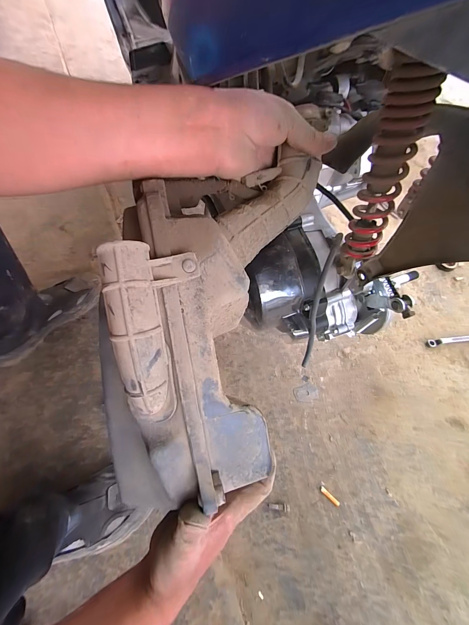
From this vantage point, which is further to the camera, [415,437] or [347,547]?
[415,437]

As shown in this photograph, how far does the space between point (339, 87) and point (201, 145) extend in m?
0.349

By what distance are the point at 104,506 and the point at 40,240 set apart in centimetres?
71.3

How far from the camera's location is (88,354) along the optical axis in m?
0.604

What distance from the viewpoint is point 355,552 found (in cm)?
47.7

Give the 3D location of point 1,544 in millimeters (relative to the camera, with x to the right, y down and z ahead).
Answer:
(-225, 224, 258)

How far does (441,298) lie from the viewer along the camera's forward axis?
730mm

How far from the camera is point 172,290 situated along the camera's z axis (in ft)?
0.684

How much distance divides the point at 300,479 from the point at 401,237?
474mm

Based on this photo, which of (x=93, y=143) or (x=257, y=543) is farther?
(x=257, y=543)

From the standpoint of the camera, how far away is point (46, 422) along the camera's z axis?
534mm

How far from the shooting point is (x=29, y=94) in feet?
0.616

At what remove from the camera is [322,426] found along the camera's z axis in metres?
0.569

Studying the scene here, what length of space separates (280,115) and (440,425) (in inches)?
26.38

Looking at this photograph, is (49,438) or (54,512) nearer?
(54,512)

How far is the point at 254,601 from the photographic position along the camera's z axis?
1.451ft

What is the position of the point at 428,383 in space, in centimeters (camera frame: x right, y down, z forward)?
(44.9, 16.4, 61.6)

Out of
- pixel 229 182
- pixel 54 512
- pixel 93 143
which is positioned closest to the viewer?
pixel 93 143

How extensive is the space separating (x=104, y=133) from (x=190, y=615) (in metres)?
0.647

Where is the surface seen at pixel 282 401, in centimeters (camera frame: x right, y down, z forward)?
(10.7, 19.8, 59.2)

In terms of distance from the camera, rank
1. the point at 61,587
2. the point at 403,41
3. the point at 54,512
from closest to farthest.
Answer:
the point at 403,41 → the point at 54,512 → the point at 61,587

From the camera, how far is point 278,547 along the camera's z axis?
478mm

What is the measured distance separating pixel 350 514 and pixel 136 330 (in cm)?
56.3
